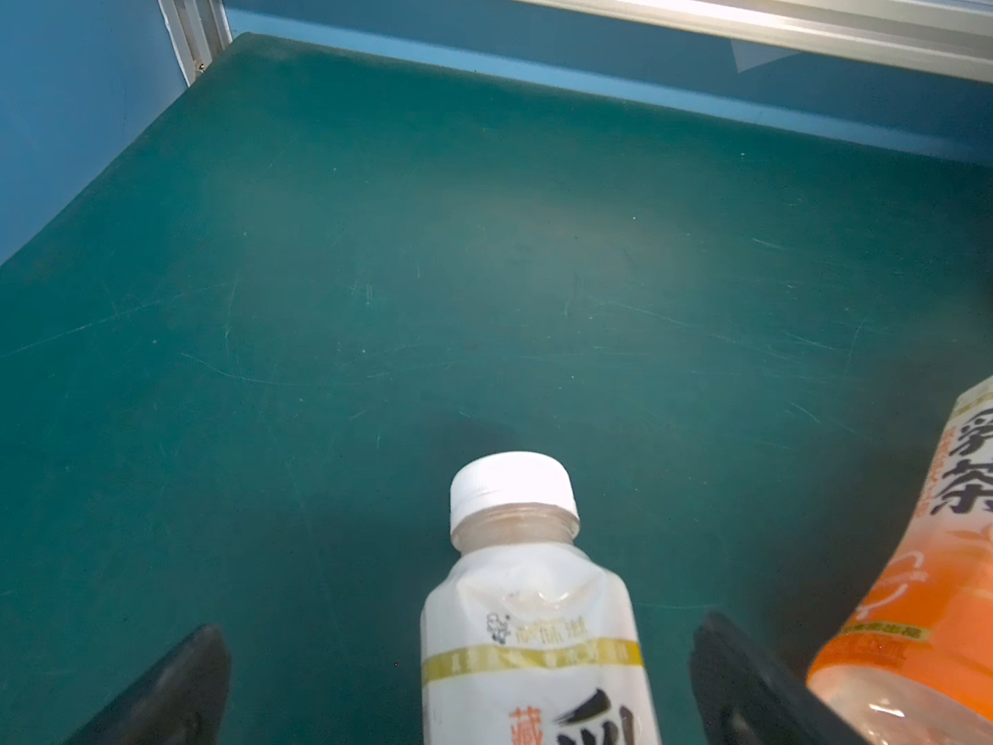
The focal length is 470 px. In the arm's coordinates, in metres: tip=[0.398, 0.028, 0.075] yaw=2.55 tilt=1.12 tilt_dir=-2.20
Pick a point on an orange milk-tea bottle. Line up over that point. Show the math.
Orange milk-tea bottle: at (988, 561)
Spot straight below the gripper: (445, 650)
Gap right in the image: about 0.150 m
Gap up in the image: about 0.020 m
Image right, in the arm's axes = (cos(yaw), sin(yaw)) = (cos(2.55), sin(2.55)) = (-0.830, 0.558)
Image up, in the arm's axes = (-sin(yaw), cos(yaw)) = (-0.558, -0.830)
Move = gap right * image right + gap up * image up = 0.150 * (-0.830, 0.558) + 0.020 * (-0.558, -0.830) = (-0.136, 0.067) m
Goal = tip + move = (0.398, 0.028) + (-0.136, 0.067) = (0.262, 0.095) m
Length of the move = sqrt((-0.136)^2 + 0.067^2) = 0.152 m
Lined up already (within 0.02 m)? 0.152 >= 0.02, so no
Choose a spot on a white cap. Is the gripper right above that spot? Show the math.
White cap: at (514, 486)
Spot straight below the gripper: (445, 650)
Gap right in the image: about 0.020 m
Gap up in the image: about 0.040 m
Image right, in the arm's axes = (cos(yaw), sin(yaw)) = (cos(2.55), sin(2.55)) = (-0.830, 0.558)
Image up, in the arm's axes = (-sin(yaw), cos(yaw)) = (-0.558, -0.830)
Move = gap right * image right + gap up * image up = 0.020 * (-0.830, 0.558) + 0.040 * (-0.558, -0.830) = (-0.039, -0.022) m
Goal = tip + move = (0.398, 0.028) + (-0.039, -0.022) = (0.359, 0.006) m
Length of the move = sqrt((-0.039)^2 + (-0.022)^2) = 0.045 m
Lined up (within 0.02 m)? 0.045 >= 0.02, so no
